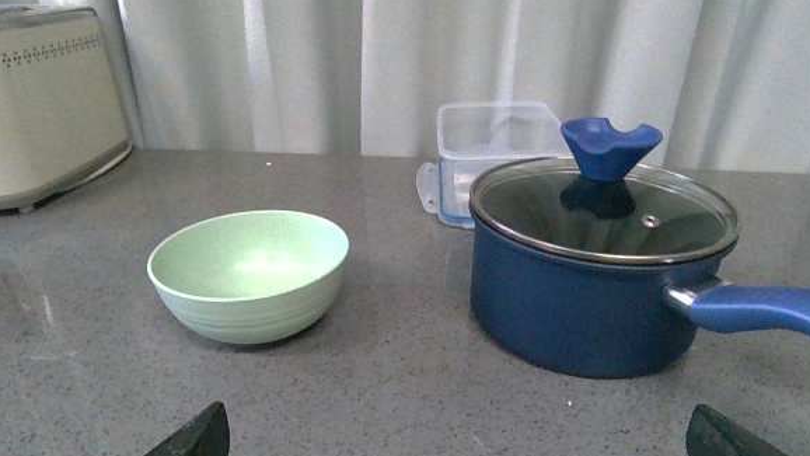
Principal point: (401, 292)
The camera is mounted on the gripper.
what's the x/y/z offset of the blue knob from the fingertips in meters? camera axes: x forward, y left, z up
(0.236, -0.117, 0.107)
